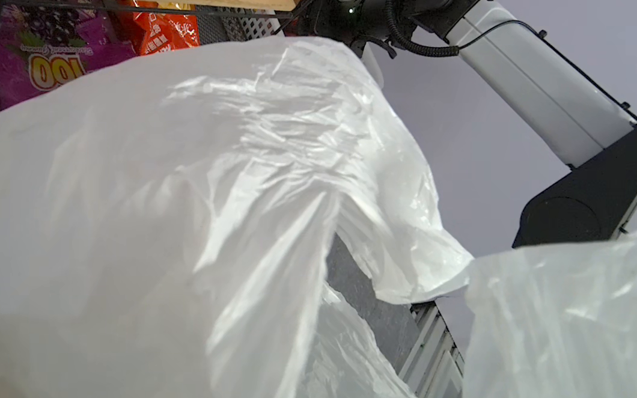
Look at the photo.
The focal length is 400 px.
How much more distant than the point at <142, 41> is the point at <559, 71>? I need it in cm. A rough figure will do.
8 centimetres
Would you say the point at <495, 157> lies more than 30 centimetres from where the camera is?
yes
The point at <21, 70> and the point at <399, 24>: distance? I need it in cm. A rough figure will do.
42 centimetres
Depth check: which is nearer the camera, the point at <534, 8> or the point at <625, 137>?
the point at <625, 137>
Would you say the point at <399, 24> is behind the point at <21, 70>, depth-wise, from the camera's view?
yes
